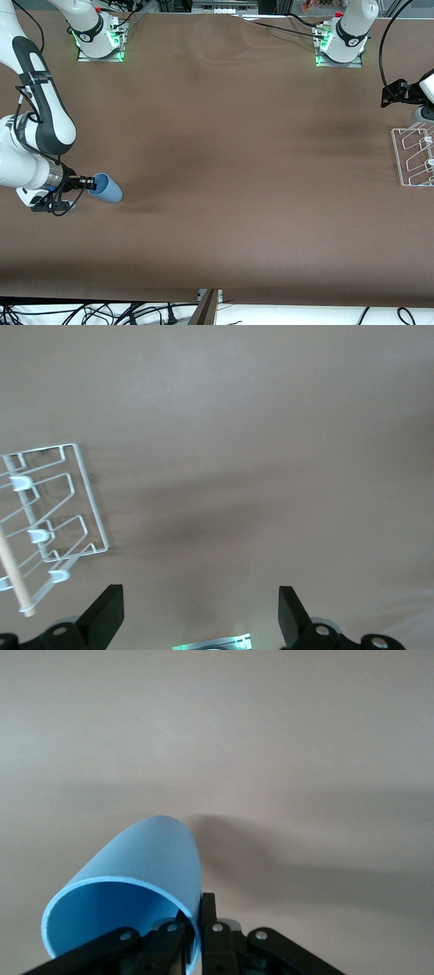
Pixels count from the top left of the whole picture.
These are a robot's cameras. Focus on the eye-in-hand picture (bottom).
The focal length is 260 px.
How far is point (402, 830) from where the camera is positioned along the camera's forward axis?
0.718ft

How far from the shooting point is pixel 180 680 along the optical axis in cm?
24.1

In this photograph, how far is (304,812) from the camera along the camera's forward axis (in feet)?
0.78

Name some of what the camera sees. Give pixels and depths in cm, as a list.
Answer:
- cup [132, 877]: 11.2 cm

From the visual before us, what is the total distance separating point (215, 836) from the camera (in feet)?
0.86

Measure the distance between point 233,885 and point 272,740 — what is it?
0.14m

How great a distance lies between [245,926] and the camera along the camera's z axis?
273mm

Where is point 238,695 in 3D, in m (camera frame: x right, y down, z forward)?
(0.018, -0.104, 0.231)

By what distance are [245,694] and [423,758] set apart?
153 millimetres

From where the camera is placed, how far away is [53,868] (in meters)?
0.32

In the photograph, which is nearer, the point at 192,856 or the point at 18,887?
the point at 192,856

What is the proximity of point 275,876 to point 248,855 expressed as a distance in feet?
0.11

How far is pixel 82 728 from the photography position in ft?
0.91

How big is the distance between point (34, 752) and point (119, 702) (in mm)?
125

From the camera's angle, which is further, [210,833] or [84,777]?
[84,777]

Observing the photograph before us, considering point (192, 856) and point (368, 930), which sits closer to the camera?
point (192, 856)

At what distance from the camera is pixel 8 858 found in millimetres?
338

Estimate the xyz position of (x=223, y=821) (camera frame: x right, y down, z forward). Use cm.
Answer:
(0.5, 0.7, 25.7)
